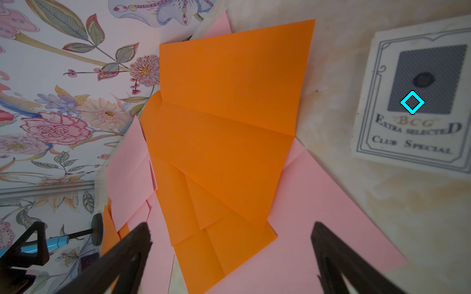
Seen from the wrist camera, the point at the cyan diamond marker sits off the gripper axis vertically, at 60 mm up.
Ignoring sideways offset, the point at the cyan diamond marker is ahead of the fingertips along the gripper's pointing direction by 51 mm.
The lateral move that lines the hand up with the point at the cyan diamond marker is 125 mm to the right.
